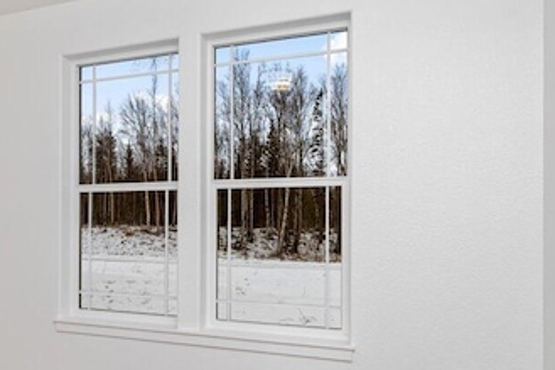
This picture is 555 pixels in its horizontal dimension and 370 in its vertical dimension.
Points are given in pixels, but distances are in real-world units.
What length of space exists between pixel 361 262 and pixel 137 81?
6.21 feet

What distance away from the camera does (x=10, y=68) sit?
3511mm

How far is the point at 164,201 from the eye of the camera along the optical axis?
3340 mm

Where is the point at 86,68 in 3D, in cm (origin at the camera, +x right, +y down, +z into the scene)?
(-134, -81, 356)

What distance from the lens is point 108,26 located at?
3.34m

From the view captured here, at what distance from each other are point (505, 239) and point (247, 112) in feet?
5.10

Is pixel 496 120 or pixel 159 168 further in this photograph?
pixel 159 168

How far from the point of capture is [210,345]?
2.97m

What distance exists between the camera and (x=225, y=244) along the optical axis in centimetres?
317

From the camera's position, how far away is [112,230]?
3428 mm

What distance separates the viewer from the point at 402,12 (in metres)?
2.86

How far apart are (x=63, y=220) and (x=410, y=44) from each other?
2362mm

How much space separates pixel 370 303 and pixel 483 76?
1.23 m

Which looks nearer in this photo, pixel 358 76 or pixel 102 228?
pixel 358 76

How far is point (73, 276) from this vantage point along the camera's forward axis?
11.2 ft

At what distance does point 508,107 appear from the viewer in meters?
2.69

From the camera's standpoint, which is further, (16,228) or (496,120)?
(16,228)

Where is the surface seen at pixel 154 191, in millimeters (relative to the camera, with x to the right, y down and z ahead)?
(-822, 46, 3365)

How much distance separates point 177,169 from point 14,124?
1.28 m

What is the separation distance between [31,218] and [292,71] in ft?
6.50

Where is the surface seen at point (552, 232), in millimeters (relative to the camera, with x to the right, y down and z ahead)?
(1163, 217, 2438)
